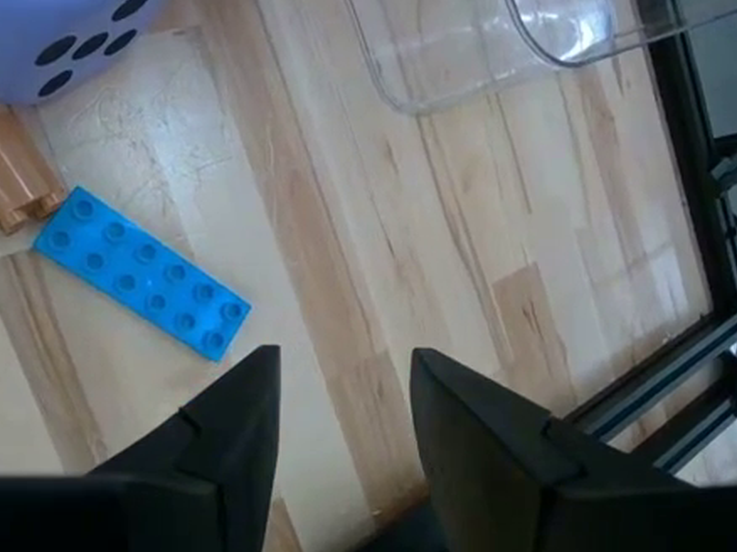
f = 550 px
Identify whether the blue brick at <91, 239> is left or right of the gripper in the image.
left
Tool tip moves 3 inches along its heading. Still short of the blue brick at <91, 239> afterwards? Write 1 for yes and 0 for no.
1
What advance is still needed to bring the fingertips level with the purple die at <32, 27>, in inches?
3.6
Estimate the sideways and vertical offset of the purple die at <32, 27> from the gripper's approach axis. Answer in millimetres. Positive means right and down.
-94, -68
